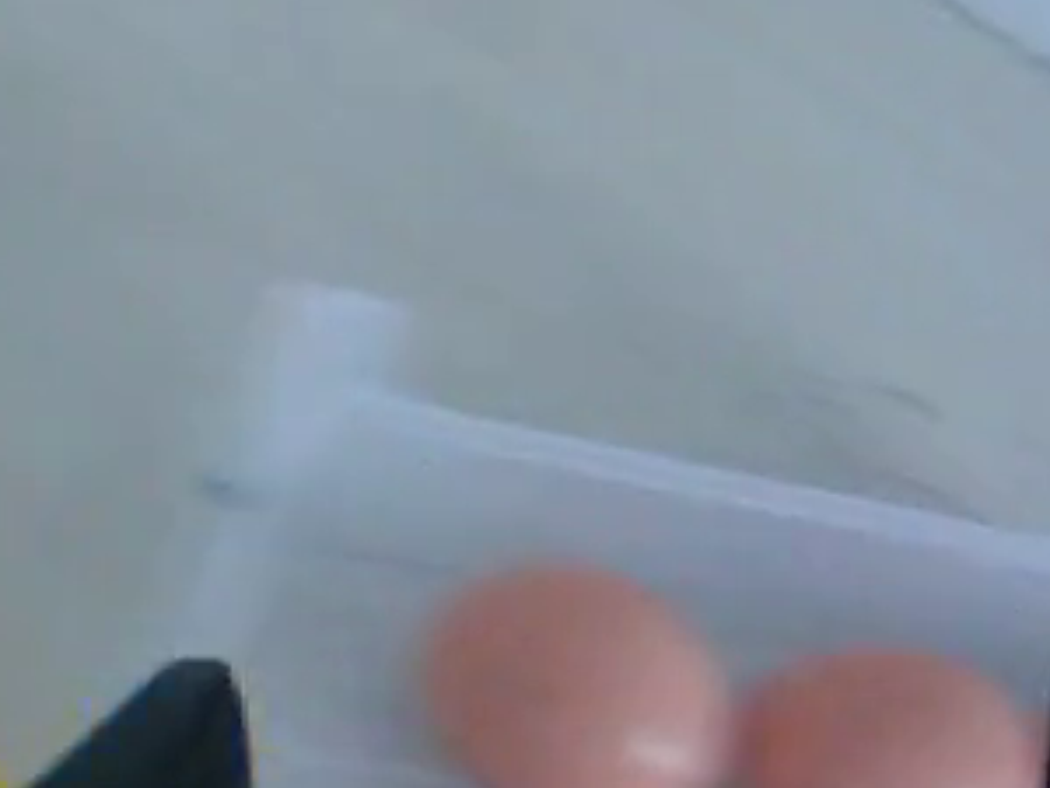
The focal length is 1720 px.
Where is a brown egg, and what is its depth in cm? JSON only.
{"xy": [582, 702], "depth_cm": 30.9}
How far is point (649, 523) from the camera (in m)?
0.37
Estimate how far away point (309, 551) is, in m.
0.34
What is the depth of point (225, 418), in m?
0.35
